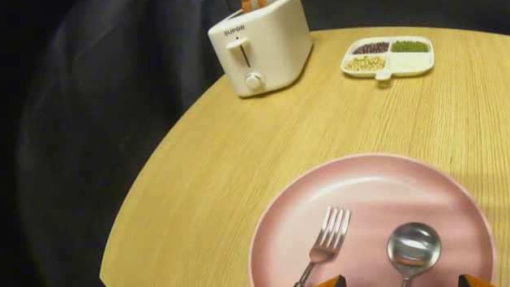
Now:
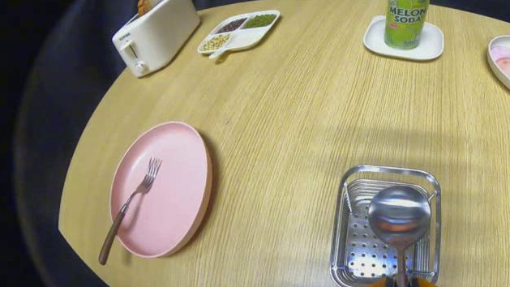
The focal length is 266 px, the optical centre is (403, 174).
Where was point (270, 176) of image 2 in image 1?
out of view
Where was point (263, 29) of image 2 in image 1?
[426, 55]
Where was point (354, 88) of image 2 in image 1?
out of view
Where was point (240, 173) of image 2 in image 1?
[503, 221]
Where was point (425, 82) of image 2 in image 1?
out of view
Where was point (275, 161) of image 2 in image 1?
out of view
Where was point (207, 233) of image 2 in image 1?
out of view
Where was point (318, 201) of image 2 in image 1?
out of view
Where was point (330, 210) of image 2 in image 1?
out of view
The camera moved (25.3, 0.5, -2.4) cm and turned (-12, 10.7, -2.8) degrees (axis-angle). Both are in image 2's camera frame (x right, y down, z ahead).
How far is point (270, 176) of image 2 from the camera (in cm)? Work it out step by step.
In image 1: out of view, so can't triangulate
Estimated depth ≈ 29.2 cm
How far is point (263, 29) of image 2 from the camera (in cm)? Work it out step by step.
In image 1: (426, 55)
Lens distortion: too large to triangulate
Estimated depth ≈ 38.9 cm
